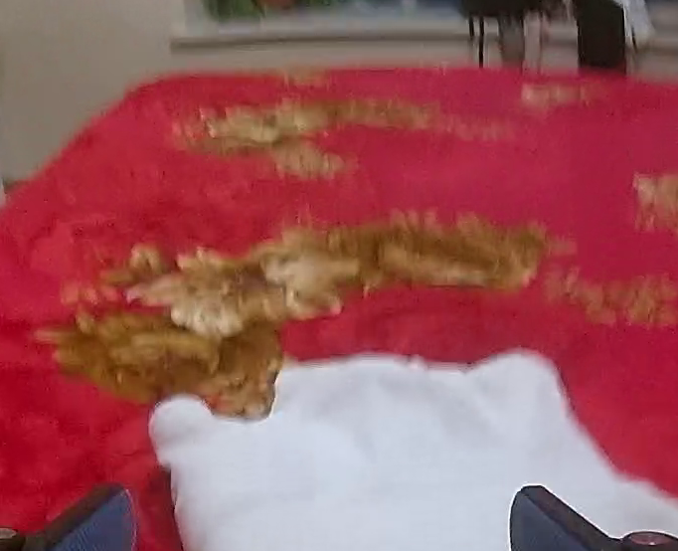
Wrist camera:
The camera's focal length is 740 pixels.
Judging by depth only, is point (189, 527) nearer to the viewer than point (485, 153)?
a: No
b: Yes
b
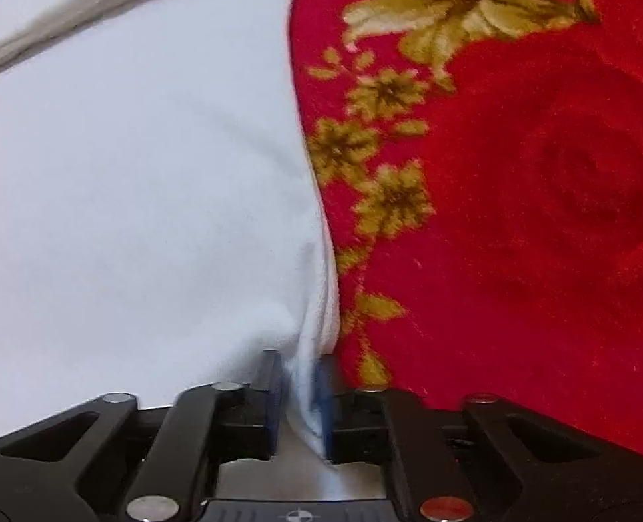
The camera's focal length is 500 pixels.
Judging by depth only, is point (190, 465) nearer to the viewer than point (430, 42)?
a: Yes
b: No
a
